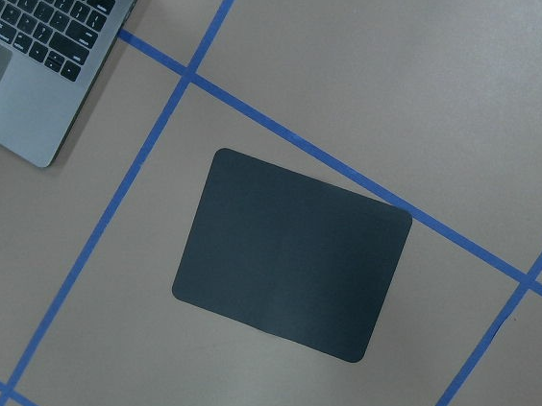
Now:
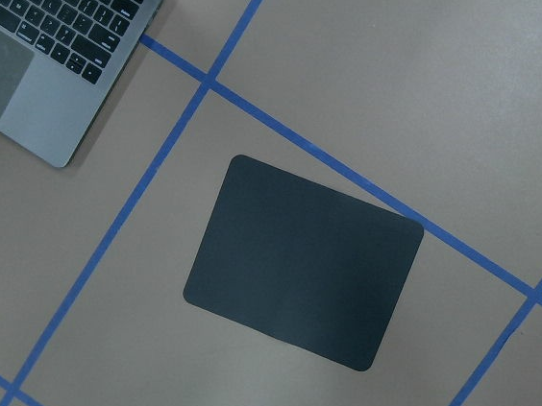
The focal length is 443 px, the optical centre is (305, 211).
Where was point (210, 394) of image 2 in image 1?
[203, 389]
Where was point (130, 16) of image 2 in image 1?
[106, 11]
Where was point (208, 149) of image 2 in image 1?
[191, 143]
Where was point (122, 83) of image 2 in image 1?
[102, 80]
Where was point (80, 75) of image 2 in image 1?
[59, 73]
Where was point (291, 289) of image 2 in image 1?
[280, 282]
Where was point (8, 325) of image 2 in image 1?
out of view
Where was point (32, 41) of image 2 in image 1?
[9, 41]
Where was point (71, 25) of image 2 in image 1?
[48, 23]
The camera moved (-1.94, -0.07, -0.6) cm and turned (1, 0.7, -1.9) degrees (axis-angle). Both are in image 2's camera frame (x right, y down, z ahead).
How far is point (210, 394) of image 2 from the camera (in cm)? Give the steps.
Match in image 1: (203, 389)
Lens distortion: small
Without the rotation = (203, 389) rotated by (-1, -0.7, 1.9) degrees = (190, 395)
Disparity in x = 190 − 210 = -20 px
Pixels from centre = 190 − 305 = -115 px
Depth = (focal length × move right − pixels from centre × move ahead) ÷ disparity = (443 × (-1.94) − (-115) × (-0.6)) ÷ (-20) = (-859.42 − 69) ÷ (-20) = -928.42 ÷ (-20) = 46.4 cm
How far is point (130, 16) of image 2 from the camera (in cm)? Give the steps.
Match in image 1: (106, 11)
Lens distortion: small
Without the rotation = (106, 11) rotated by (-1, -0.7, 1.9) degrees = (108, 13)
Disparity in x = 108 − 130 = -22 px
Pixels from centre = 108 − 305 = -197 px
Depth = (focal length × move right − pixels from centre × move ahead) ÷ disparity = (443 × (-1.94) − (-197) × (-0.6)) ÷ (-22) = (-859.42 − 118.2) ÷ (-22) = -977.62 ÷ (-22) = 44.4 cm
